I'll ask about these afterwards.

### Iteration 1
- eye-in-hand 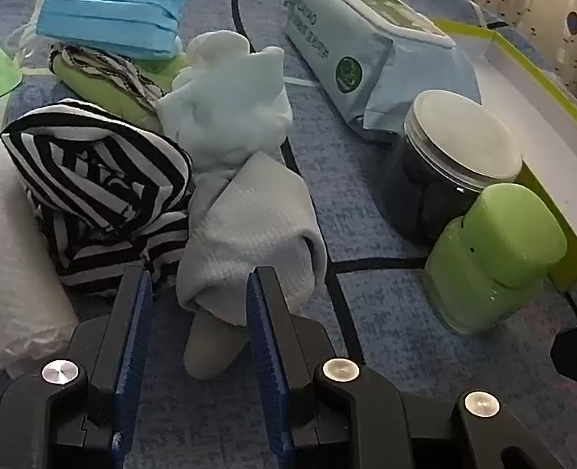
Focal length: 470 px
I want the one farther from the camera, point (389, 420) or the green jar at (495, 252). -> green jar at (495, 252)
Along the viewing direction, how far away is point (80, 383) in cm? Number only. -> 7.5
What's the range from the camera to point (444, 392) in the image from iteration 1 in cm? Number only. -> 20.1
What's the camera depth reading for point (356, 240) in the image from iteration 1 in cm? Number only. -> 24.4

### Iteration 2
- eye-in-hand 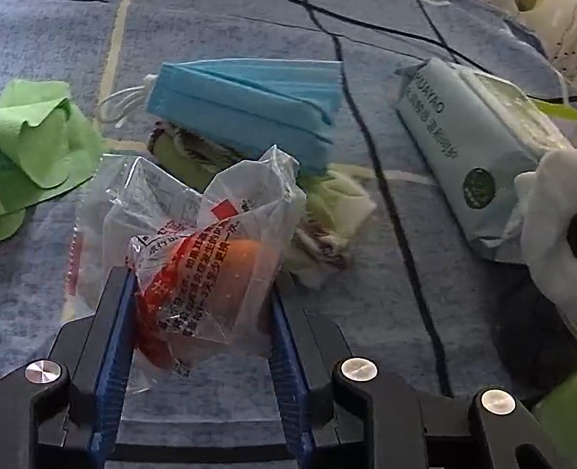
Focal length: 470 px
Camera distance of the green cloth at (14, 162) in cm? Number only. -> 17.9
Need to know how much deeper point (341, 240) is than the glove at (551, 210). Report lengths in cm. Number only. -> 5.3
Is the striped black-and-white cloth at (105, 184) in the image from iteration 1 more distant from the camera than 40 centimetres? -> No.
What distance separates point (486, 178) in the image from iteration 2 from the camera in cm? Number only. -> 26.3
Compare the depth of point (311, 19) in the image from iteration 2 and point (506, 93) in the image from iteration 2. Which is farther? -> point (311, 19) in the image from iteration 2
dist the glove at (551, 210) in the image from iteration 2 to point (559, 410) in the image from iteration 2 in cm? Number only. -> 11.3
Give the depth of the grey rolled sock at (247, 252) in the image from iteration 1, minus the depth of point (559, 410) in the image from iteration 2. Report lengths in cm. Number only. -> -3.3
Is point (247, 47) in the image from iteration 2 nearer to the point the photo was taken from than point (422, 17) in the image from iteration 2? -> Yes.
